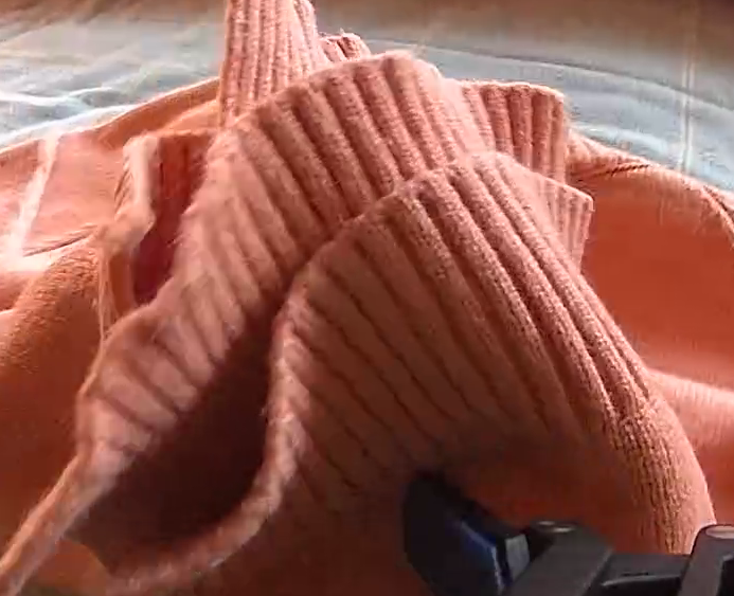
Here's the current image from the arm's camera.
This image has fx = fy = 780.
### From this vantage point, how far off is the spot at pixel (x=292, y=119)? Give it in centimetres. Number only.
11.8

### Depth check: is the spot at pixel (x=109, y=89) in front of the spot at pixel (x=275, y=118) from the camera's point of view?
no

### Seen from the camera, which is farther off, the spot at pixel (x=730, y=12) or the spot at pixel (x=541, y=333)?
spot at pixel (x=730, y=12)

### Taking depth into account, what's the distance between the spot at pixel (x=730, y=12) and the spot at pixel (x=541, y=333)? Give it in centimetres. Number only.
44.9

